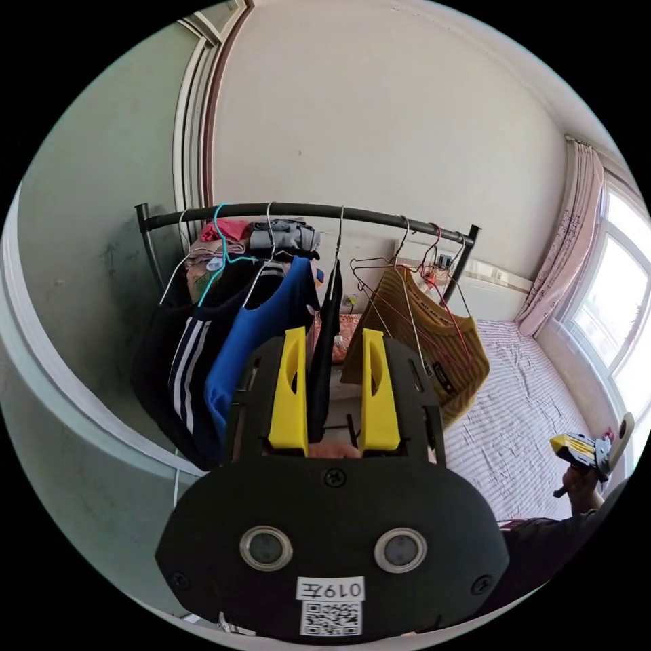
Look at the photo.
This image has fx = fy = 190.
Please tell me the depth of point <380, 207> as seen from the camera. Approx. 126 cm.
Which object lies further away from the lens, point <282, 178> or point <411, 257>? Point <411, 257>.
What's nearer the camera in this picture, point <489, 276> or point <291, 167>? Point <291, 167>.
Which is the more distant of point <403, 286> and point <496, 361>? Point <496, 361>.
